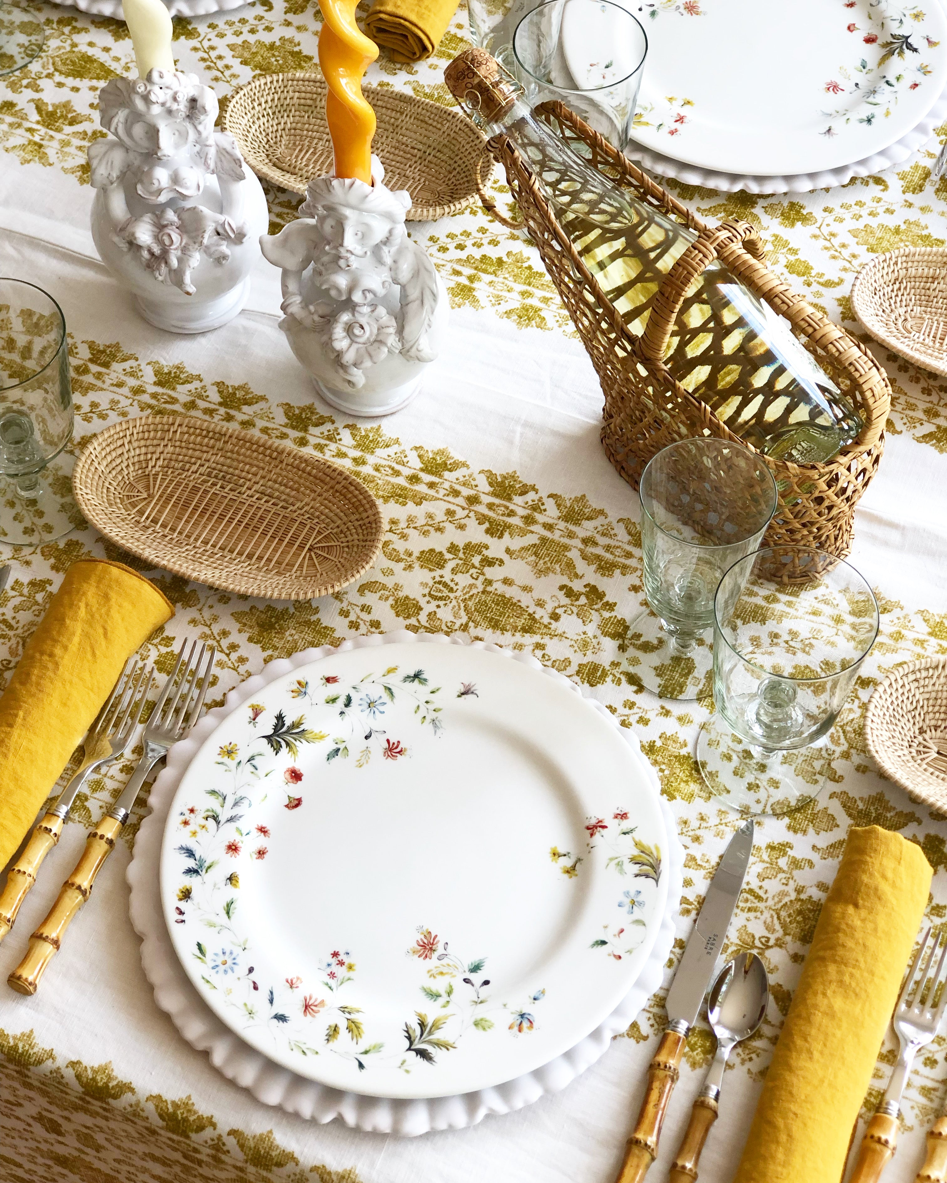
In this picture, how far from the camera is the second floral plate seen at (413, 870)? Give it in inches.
35.8 in.
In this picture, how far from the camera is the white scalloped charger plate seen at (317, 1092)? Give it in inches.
33.3 in.
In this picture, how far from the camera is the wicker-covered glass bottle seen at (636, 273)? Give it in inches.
40.4 in.
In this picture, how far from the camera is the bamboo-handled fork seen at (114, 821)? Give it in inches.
36.4 in.
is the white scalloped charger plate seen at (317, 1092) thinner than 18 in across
Yes.
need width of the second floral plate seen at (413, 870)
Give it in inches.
10.5 in.
